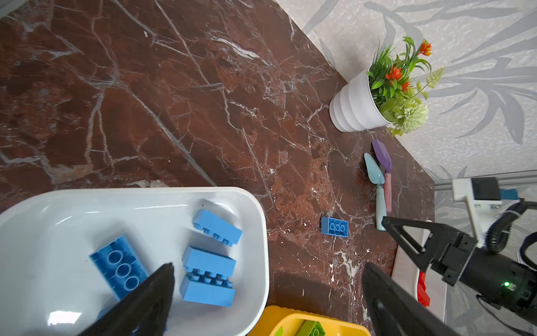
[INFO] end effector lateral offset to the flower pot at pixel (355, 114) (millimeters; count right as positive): +200
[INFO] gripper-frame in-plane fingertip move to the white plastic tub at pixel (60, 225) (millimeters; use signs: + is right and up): (-216, -52)
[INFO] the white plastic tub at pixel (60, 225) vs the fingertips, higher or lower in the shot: higher
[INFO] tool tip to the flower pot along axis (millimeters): 359
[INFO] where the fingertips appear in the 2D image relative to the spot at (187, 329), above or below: above
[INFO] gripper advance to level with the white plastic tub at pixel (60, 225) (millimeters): 92
